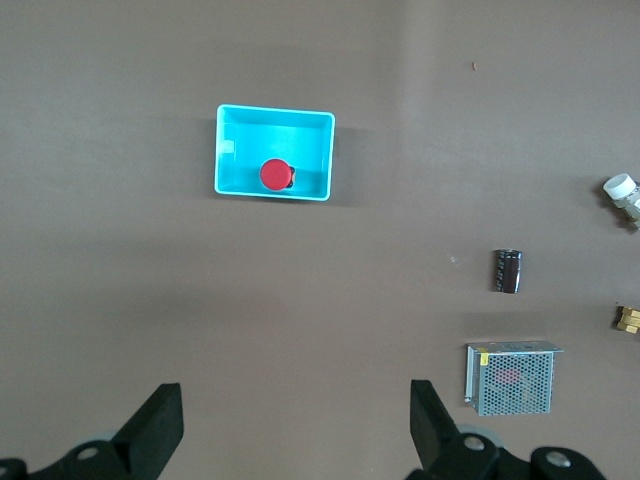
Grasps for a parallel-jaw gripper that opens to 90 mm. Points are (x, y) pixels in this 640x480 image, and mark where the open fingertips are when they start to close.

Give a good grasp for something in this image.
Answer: [[267, 196], [286, 154]]

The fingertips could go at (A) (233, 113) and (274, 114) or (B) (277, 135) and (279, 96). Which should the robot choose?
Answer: B

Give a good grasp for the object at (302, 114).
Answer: [[277, 126], [278, 105]]

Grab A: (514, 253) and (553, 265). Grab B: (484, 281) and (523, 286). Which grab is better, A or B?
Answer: B

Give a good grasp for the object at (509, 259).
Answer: [[485, 269], [526, 277]]

